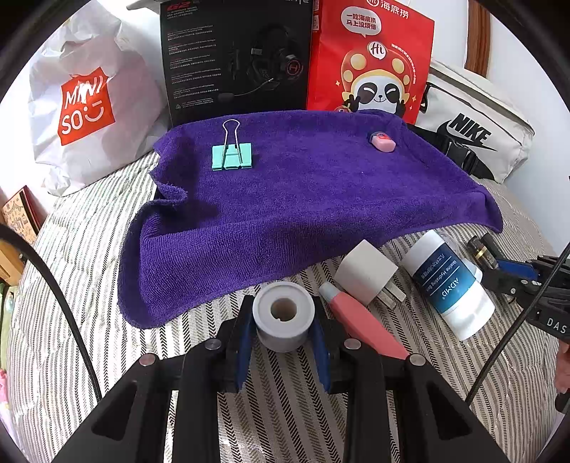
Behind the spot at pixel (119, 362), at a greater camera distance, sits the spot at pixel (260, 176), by 11 cm.
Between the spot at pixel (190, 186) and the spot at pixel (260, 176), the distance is 7 cm.
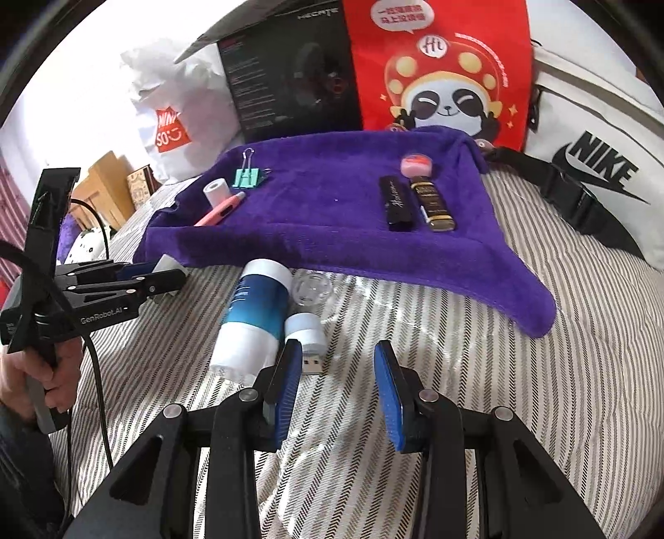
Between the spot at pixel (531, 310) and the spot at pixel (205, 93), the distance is 49 cm.
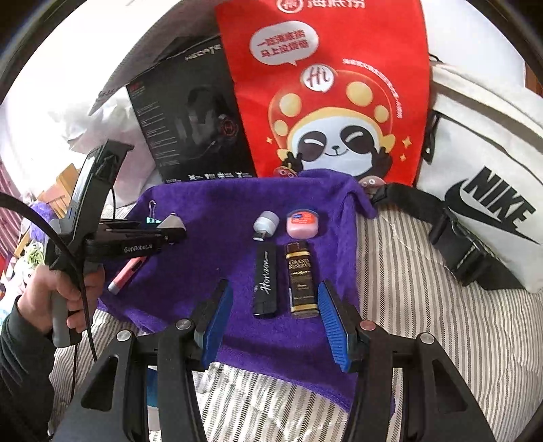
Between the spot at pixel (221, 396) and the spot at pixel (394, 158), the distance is 31 cm.
